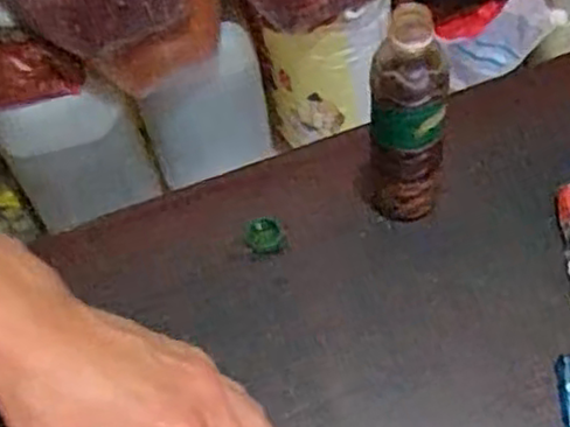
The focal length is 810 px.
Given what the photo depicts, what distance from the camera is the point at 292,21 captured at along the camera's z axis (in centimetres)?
126.0

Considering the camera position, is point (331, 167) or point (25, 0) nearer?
point (331, 167)

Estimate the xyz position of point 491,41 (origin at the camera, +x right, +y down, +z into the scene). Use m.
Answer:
(0.390, -0.326, 1.511)

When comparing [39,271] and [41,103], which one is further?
[41,103]

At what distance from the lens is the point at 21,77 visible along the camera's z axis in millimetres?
1190

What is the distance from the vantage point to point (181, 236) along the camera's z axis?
70.9cm

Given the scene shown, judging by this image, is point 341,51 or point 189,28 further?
point 341,51

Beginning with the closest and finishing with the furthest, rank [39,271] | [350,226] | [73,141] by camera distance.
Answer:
[39,271] < [350,226] < [73,141]

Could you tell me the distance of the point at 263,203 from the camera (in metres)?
0.72

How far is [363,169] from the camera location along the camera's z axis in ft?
2.39

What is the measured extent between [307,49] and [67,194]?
466 mm

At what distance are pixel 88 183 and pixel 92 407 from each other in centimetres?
104.8

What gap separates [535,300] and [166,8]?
0.71 metres

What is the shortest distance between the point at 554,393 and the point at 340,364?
0.17m

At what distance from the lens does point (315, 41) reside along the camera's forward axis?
130.9 centimetres

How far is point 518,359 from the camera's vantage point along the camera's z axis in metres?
0.64

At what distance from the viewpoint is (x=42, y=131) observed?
125.8 centimetres

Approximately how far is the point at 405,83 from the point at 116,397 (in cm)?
34.6

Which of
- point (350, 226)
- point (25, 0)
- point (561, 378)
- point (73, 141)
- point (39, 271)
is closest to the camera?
point (39, 271)

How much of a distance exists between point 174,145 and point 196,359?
3.299 ft

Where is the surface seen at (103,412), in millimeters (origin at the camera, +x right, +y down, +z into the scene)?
(-74, 81, 331)

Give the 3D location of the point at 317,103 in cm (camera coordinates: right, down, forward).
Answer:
(5.7, -19.5, 141.9)

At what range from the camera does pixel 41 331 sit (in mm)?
344
